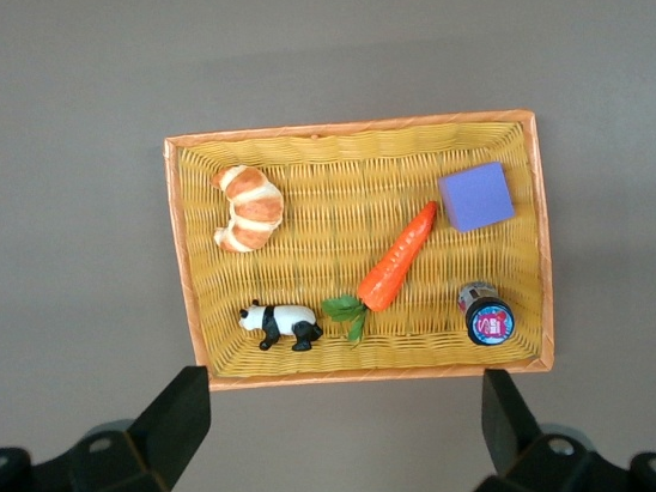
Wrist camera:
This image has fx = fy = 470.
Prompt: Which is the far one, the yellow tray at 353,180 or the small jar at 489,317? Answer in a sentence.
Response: Between the small jar at 489,317 and the yellow tray at 353,180, the one that lies farther from the camera is the yellow tray.

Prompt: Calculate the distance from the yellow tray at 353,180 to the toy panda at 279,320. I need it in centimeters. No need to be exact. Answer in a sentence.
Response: The straight-line distance between the yellow tray at 353,180 and the toy panda at 279,320 is 18 centimeters.

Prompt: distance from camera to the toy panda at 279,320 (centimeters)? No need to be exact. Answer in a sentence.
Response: The distance between the lens and the toy panda at 279,320 is 53 centimeters.

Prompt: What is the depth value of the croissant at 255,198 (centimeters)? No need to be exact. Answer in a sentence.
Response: Measured from the camera, the croissant at 255,198 is 51 centimeters away.

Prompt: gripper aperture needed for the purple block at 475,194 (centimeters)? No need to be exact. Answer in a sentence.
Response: Side to side, the width of the purple block at 475,194 is about 7 centimeters.

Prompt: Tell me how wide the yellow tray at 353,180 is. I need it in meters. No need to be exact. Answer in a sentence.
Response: The physical width of the yellow tray at 353,180 comes out to 0.28 meters.

